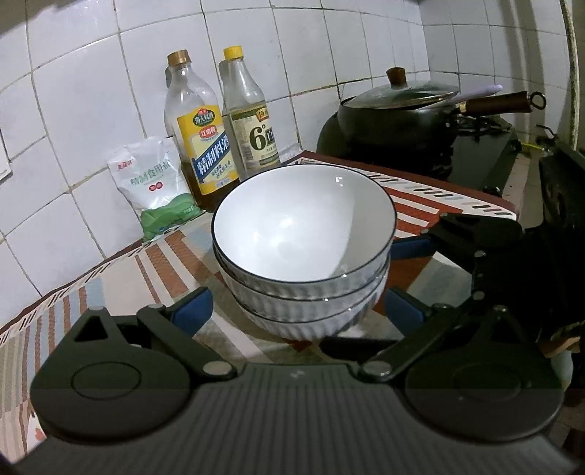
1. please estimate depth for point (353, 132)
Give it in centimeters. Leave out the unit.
49.3
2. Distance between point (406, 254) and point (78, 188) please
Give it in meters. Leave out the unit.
0.449
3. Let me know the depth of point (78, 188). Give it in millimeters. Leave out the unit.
321
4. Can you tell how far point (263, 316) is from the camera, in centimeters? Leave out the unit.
15.8
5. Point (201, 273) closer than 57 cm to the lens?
yes
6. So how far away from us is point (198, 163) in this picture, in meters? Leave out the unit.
0.385
